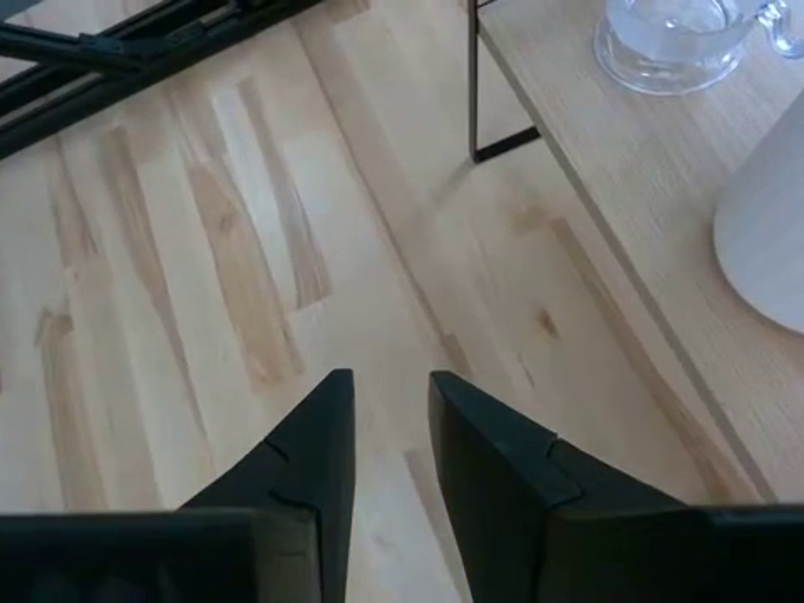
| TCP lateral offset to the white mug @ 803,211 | Right 12 centimetres. |
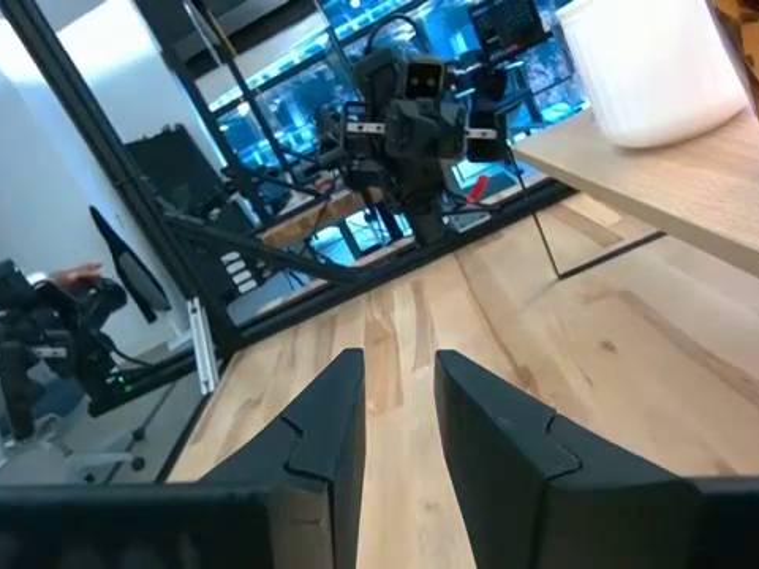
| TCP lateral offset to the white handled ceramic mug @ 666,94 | Right 14 centimetres. |
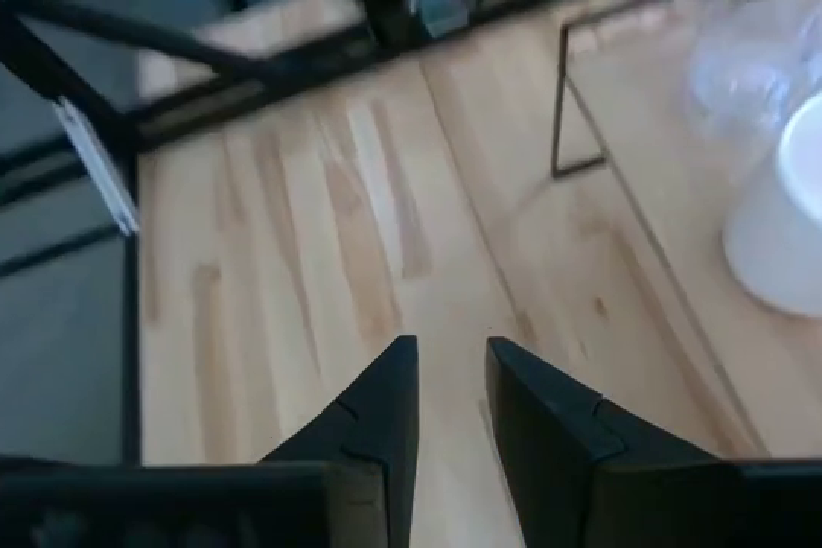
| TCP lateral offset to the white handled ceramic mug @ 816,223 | Right 15 centimetres. |
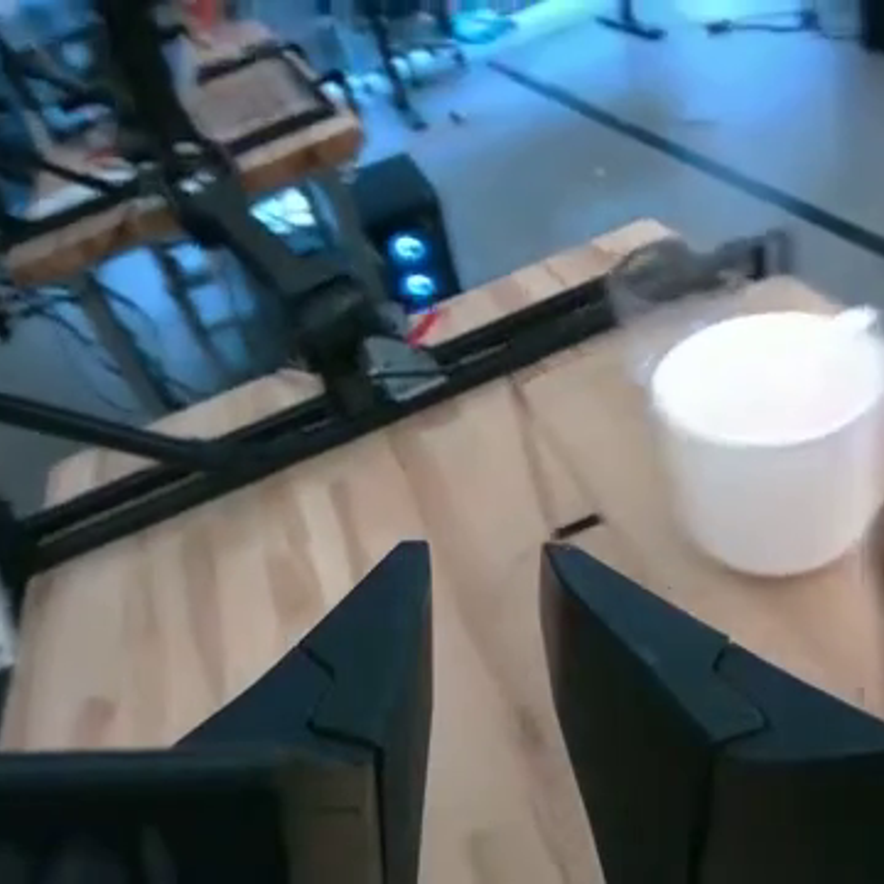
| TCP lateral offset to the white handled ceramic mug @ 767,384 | Right 13 centimetres. |
